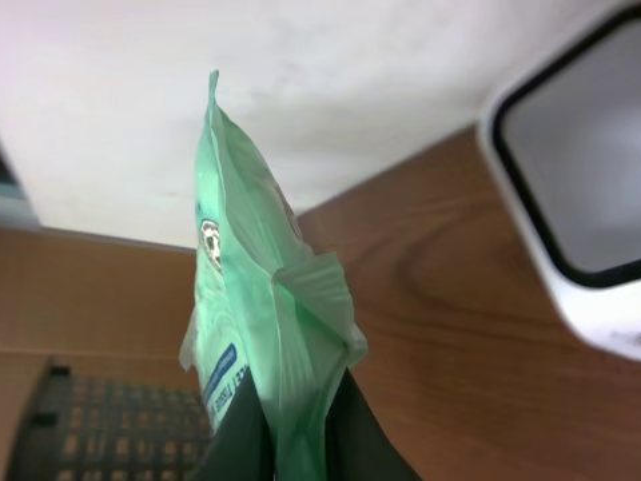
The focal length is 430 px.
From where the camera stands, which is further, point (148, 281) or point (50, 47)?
point (148, 281)

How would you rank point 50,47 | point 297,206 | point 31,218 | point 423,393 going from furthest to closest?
point 31,218, point 297,206, point 423,393, point 50,47

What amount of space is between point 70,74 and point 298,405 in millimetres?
304

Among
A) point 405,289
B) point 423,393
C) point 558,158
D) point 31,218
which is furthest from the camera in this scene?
point 31,218

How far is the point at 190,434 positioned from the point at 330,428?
45.4 cm

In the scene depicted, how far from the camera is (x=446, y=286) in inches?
12.43

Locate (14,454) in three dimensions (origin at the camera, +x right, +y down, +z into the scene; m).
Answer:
(-0.258, 0.181, 0.345)

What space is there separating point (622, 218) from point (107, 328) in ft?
2.717

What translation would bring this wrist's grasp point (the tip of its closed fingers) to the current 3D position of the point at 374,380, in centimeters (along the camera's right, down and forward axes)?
(5.2, 8.4, 27.9)

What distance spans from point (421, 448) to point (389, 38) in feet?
0.887

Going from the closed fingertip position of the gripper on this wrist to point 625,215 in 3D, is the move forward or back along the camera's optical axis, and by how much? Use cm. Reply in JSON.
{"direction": "forward", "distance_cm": 5.6}

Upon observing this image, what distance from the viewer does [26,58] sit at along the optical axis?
26.7cm

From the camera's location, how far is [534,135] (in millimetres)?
171

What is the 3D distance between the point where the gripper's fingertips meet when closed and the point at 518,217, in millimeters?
131

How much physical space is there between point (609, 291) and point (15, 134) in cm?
46.4

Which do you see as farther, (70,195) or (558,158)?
(70,195)

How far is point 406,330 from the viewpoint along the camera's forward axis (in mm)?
346

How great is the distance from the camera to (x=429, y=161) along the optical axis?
354 millimetres

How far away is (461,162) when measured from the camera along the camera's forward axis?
32.3 centimetres

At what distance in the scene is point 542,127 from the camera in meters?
0.168

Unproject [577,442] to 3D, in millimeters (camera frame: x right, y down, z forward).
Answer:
(126, 100, 222)

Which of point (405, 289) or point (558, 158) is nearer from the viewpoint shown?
point (558, 158)

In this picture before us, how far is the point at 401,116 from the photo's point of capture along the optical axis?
31.8 centimetres

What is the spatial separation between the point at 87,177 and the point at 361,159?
32.2 centimetres

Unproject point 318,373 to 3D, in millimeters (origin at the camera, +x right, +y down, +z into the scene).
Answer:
(0, 23, 76)

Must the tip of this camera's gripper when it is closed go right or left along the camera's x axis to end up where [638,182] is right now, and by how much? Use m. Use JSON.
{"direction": "right", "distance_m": 0.109}

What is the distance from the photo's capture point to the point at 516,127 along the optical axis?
0.578 feet
